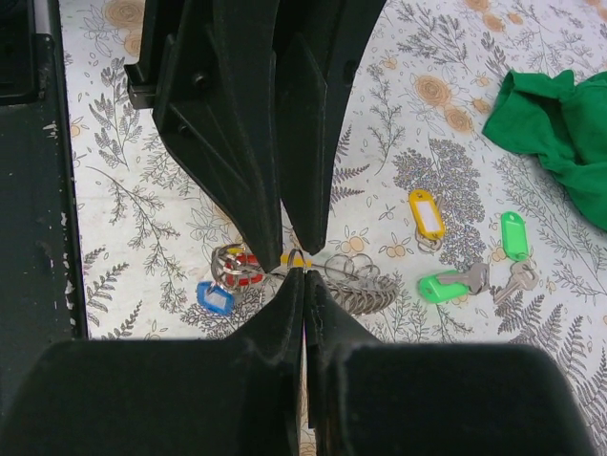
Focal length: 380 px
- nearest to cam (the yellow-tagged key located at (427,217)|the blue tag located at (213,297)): blue tag
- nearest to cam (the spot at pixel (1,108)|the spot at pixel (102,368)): spot at pixel (102,368)
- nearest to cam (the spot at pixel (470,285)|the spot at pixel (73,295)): spot at pixel (73,295)
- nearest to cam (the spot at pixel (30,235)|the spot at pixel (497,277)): spot at pixel (30,235)
